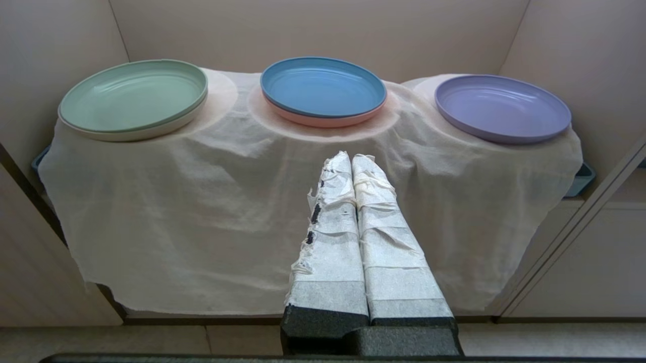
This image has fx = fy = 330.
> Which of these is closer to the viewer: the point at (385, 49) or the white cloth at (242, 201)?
The white cloth at (242, 201).
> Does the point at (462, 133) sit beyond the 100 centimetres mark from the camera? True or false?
False.
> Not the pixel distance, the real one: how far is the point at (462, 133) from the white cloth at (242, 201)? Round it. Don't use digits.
Thirty-two centimetres.
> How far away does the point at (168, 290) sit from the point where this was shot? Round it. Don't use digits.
Forty-eight centimetres.
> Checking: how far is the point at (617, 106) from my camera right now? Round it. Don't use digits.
Forty-four centimetres.
